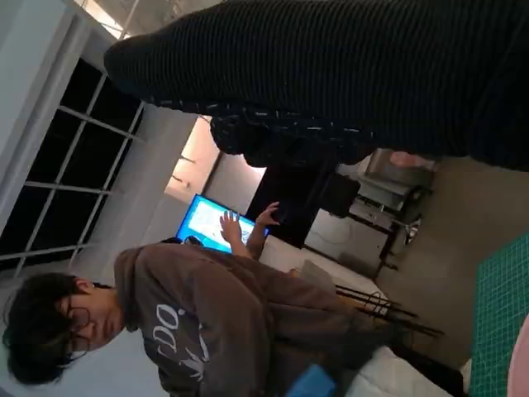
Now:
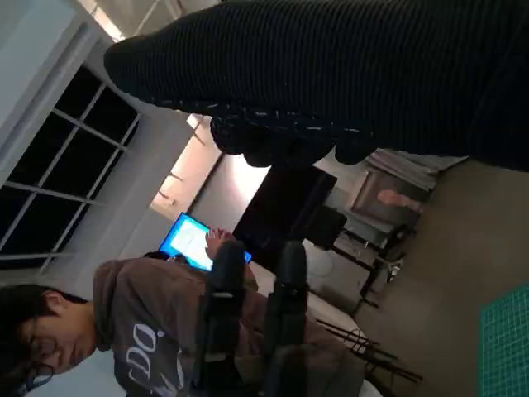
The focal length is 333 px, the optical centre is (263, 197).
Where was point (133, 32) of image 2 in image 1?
[126, 18]
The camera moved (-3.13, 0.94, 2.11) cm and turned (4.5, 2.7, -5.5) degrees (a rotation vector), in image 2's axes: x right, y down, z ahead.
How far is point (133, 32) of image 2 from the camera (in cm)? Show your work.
Match in image 1: (126, 18)
Lens distortion: small
Corrected for the turn = (126, 18) rotated by (-4.5, -2.7, 5.5) degrees = (130, 35)
Shift in x = 130 - 133 = -3 px, too small to triangulate
Estimated depth ≈ 262.8 cm
